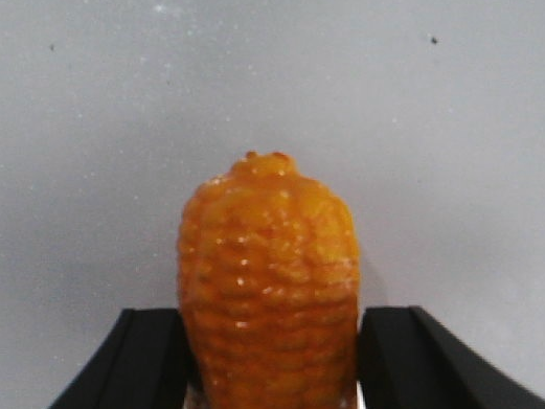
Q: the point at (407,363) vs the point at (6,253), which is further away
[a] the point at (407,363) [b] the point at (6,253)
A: b
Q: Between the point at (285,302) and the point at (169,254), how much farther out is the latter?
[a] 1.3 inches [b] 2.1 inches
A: b
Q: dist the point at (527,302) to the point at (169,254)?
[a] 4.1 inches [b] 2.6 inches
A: a
